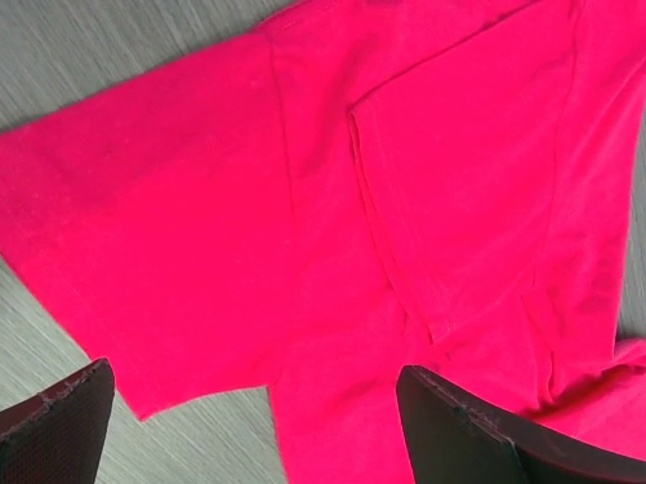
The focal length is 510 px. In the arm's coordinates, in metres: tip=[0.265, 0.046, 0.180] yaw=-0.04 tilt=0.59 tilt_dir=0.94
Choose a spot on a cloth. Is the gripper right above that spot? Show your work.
Cloth: pixel (362, 187)
Where the gripper would land: (160, 239)
Error right in the image ≈ 0.128 m
Error up in the image ≈ 0.023 m
Image right, in the arm's axes = (cos(yaw), sin(yaw)) = (cos(-0.04), sin(-0.04)) = (0.999, -0.040)
Image up, in the arm's axes = (-sin(yaw), cos(yaw)) = (0.040, 0.999)
Move = error right × image right + error up × image up = 0.128 × (0.999, -0.040) + 0.023 × (0.040, 0.999) = (0.129, 0.018) m
New position = tip + move = (0.265, 0.046) + (0.129, 0.018) = (0.394, 0.064) m
Length of the move = √(0.129² + 0.018²) = 0.130 m
Lined up (within 0.02 m)? 0.130 ≥ 0.02, so no
